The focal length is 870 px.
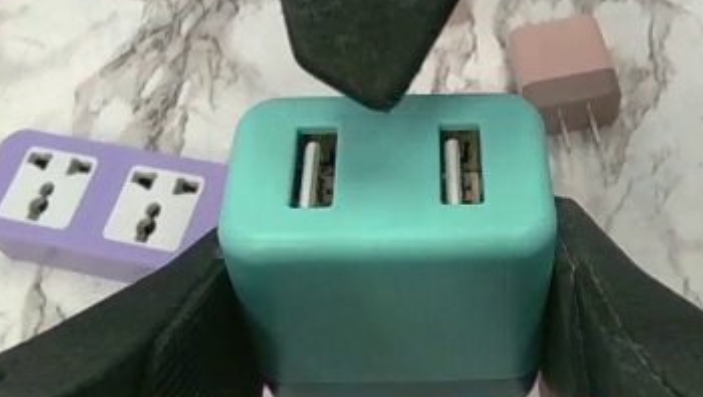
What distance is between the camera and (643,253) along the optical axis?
35.1cm

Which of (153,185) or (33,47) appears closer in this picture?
(153,185)

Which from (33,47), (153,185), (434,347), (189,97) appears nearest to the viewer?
(434,347)

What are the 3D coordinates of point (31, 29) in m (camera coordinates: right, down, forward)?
(-0.164, -0.088, 0.462)

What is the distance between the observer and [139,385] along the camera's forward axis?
83 mm

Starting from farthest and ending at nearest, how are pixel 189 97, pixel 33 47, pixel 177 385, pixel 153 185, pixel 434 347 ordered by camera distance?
1. pixel 33 47
2. pixel 189 97
3. pixel 153 185
4. pixel 434 347
5. pixel 177 385

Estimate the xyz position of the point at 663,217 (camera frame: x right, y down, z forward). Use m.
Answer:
(0.131, 0.008, 0.356)

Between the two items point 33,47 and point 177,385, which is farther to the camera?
point 33,47

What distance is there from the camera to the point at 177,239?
1.174ft

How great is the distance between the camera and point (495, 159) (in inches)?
4.09

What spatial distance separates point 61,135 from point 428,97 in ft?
1.020

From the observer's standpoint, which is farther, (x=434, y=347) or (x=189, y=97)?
(x=189, y=97)

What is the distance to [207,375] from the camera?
3.95 inches

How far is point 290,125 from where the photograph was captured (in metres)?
0.110

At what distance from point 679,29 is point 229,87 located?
0.709ft

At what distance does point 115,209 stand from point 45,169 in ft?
0.131

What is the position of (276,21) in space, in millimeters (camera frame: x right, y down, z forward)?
(-37, -89, 436)

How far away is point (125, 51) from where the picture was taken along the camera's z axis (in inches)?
17.47

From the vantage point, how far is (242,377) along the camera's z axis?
0.115 metres

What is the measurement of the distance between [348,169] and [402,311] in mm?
19

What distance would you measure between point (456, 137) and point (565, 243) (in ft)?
0.073

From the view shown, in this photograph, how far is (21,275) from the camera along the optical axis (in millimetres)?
400
